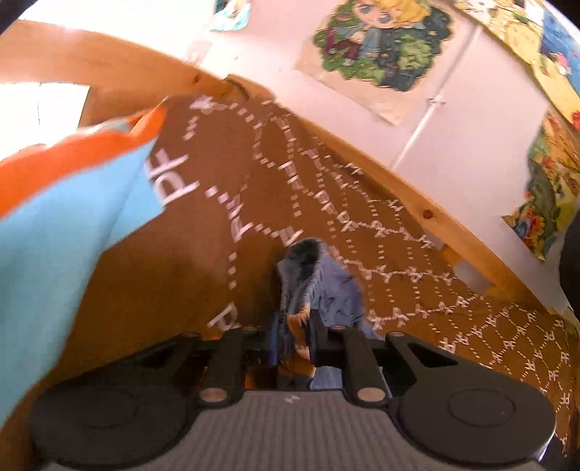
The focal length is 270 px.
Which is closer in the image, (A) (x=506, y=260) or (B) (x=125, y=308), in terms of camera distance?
(B) (x=125, y=308)

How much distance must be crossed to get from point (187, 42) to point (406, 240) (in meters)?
0.69

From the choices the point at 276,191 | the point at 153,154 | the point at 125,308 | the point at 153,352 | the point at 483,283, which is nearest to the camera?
the point at 153,352

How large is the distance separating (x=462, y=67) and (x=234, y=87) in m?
0.52

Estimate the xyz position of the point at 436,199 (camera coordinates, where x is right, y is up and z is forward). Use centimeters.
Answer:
(33.0, 11.9, 54.5)

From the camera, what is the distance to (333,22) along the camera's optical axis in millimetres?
433

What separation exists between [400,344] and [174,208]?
0.12m

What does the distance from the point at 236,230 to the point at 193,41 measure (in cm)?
62.6

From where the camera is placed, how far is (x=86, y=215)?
0.244 ft

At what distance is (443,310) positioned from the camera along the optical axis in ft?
1.41

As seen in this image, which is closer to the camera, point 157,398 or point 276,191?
point 157,398

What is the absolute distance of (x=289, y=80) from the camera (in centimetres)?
50.2

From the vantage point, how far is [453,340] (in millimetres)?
373

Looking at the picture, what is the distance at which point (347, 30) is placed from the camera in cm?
43.7

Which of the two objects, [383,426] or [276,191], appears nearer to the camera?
[383,426]

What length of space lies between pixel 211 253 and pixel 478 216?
63.9 centimetres

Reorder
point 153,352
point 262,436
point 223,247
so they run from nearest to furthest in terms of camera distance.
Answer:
point 262,436 → point 153,352 → point 223,247

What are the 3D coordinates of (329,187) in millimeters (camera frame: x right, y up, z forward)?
(53, 90, 370)

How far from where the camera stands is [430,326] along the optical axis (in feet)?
1.26

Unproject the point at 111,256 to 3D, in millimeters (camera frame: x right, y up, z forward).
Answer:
(-78, -2, 97)

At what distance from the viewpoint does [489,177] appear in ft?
1.65

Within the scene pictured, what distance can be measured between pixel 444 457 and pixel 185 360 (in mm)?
75

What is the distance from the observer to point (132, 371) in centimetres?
6.3
